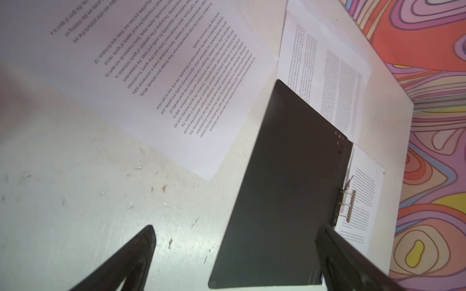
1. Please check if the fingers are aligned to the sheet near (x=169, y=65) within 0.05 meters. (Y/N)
N
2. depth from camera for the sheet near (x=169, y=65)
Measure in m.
Its depth is about 0.187 meters.
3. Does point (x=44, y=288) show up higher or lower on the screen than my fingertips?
In the image, point (x=44, y=288) appears lower than the fingertips.
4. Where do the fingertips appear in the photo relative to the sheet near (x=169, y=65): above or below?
The fingertips appear below the sheet near (x=169, y=65) in the photo.
